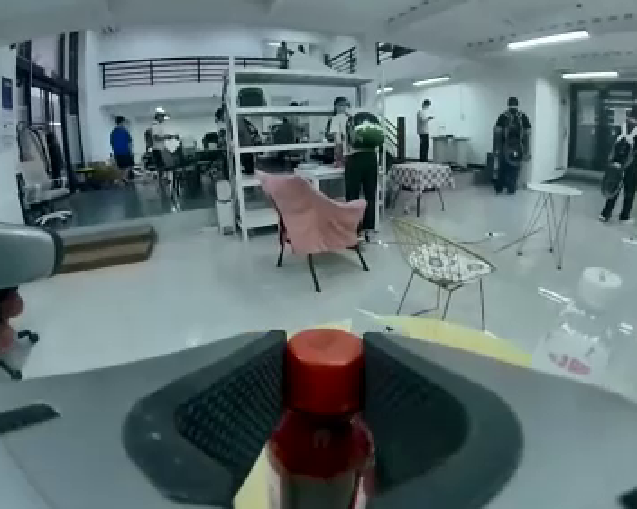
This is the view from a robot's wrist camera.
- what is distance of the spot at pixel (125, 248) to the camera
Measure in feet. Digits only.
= 8.6
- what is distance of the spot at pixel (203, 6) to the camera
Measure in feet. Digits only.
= 7.6
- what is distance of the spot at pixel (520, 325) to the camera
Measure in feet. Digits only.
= 4.9
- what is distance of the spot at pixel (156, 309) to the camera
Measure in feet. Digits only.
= 6.2
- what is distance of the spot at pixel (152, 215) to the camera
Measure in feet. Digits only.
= 10.5
